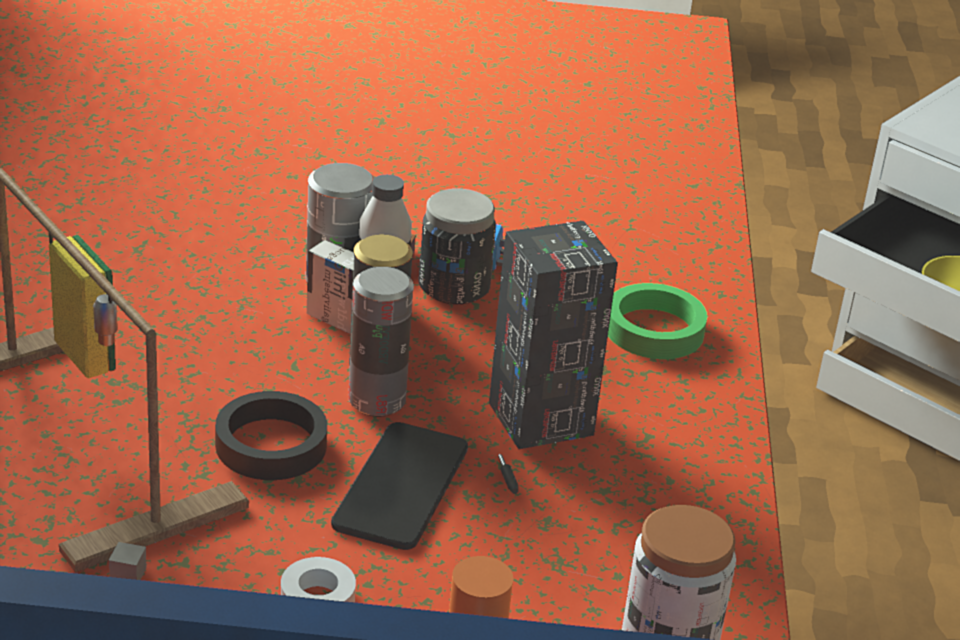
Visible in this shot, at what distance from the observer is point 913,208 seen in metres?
3.30

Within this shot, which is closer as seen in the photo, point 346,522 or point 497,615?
point 497,615

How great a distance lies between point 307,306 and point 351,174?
0.14 meters

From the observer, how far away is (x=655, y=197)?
208.4 centimetres

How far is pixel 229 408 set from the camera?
1.67 m

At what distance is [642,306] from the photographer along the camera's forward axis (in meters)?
1.89

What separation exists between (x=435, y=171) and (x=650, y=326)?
0.36 metres

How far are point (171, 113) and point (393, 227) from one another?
491 millimetres

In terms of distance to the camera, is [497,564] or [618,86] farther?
[618,86]

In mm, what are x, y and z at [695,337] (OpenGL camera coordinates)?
(210, -17, -1826)

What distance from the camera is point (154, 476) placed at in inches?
59.86

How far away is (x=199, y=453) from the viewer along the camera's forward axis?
64.85 inches

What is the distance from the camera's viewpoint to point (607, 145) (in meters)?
2.18

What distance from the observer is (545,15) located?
246.1 centimetres

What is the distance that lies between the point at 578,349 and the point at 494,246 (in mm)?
292

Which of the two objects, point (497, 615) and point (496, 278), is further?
point (496, 278)

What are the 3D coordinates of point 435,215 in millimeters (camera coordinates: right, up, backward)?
(-43, 102, -1827)
